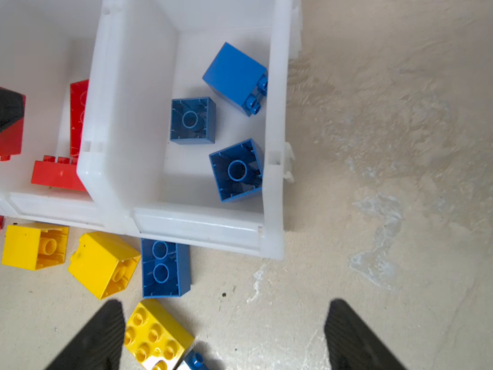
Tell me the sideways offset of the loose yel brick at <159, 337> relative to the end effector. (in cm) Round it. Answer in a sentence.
That's 5 cm to the left.

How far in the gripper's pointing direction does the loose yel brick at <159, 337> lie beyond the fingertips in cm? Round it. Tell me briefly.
8 cm more.

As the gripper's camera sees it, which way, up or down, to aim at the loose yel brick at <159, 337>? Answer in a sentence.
Move the hand down.

